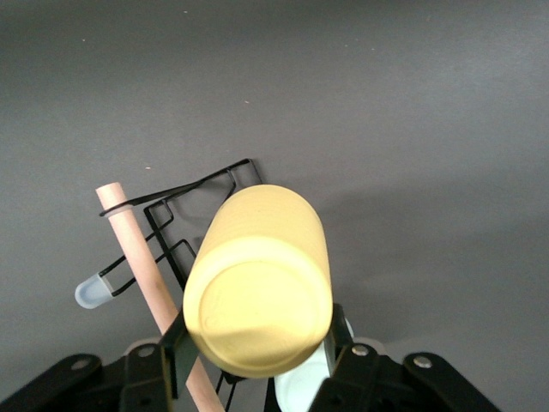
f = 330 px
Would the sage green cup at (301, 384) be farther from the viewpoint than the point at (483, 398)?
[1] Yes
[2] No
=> [1]
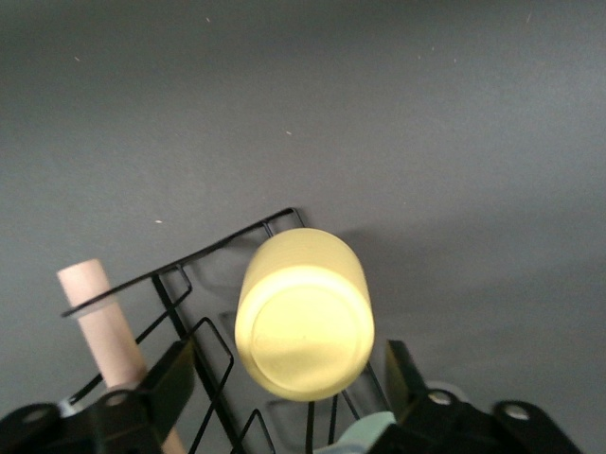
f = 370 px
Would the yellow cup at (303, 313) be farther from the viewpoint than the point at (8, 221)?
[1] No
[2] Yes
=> [1]
